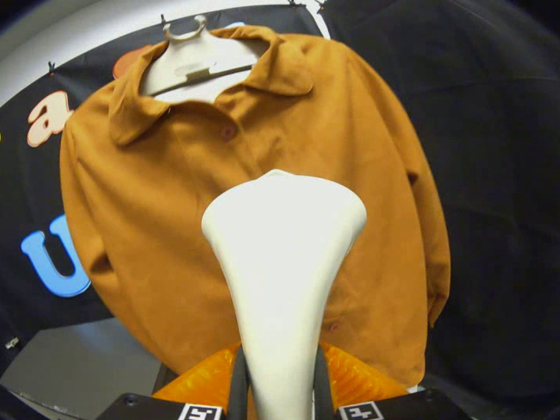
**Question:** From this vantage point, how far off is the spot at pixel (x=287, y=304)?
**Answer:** The depth is 4.4in.

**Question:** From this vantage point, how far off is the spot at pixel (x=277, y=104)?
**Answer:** The depth is 10.2in.

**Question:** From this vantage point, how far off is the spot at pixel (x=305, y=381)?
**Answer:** The depth is 3.7in.

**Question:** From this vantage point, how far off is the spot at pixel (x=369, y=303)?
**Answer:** The depth is 11.3in.

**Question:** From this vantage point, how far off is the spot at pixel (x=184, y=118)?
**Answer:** The depth is 9.6in.

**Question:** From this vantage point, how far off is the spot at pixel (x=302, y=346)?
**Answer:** The depth is 4.1in.

